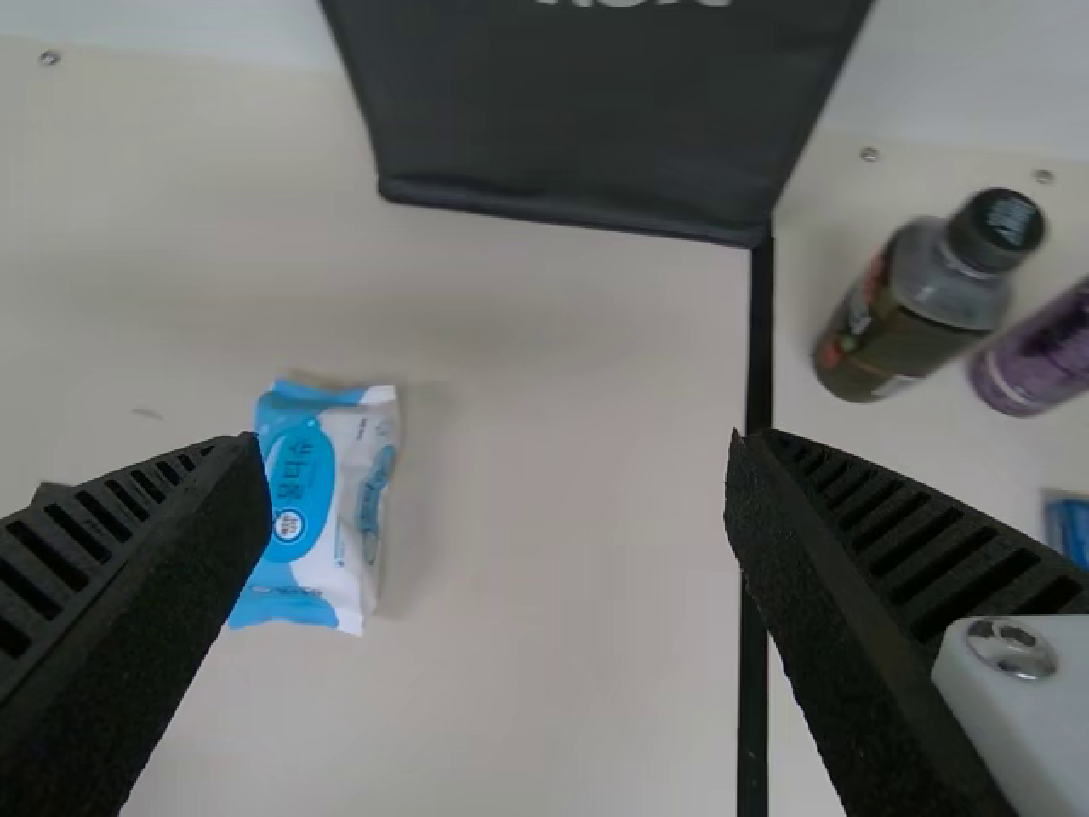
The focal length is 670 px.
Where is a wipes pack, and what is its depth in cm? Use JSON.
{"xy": [327, 441], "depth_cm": 38.8}
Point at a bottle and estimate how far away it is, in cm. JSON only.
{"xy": [931, 297], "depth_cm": 35.0}
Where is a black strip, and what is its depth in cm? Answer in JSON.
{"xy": [761, 268], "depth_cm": 50.0}
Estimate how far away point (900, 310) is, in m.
0.362
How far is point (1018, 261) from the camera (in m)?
0.320
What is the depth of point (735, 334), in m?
0.480
